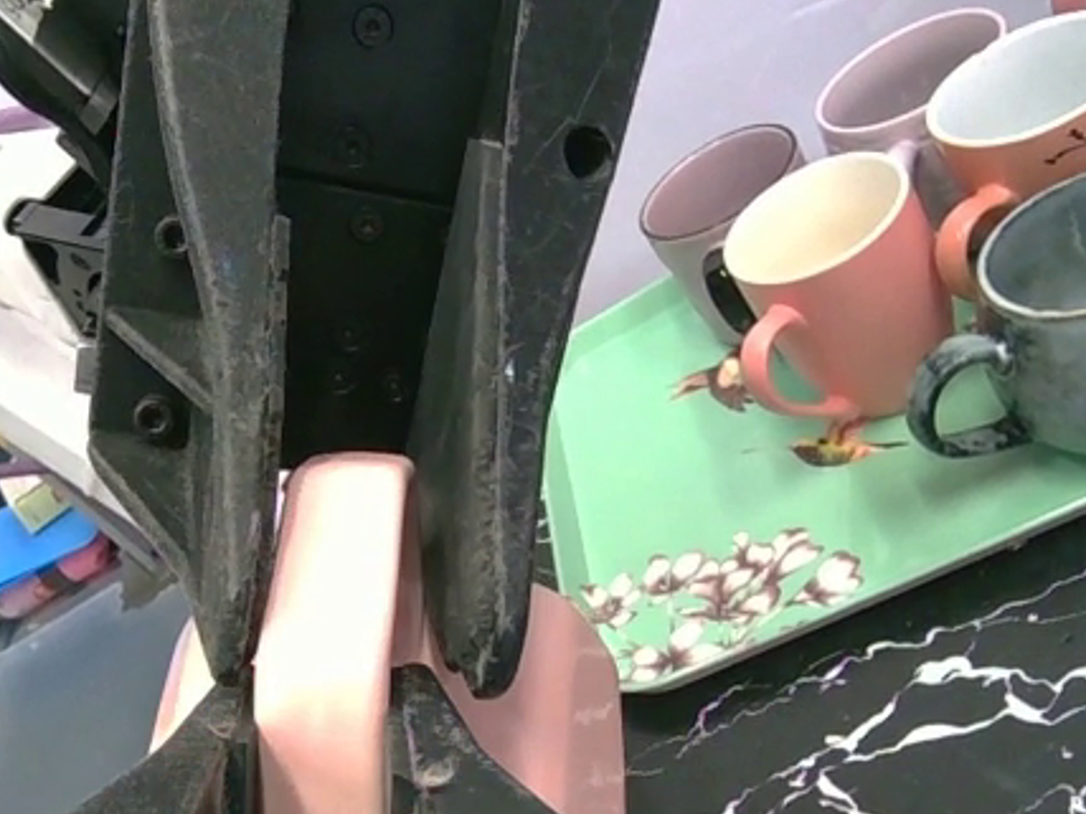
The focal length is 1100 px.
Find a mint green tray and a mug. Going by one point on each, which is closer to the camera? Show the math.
Mint green tray: pixel (744, 523), depth ≈ 53.7 cm
Mug: pixel (828, 239), depth ≈ 48.3 cm
Depths: 48.3 < 53.7
Answer: mug
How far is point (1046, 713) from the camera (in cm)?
39.4
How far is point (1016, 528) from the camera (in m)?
0.427
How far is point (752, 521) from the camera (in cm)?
53.5
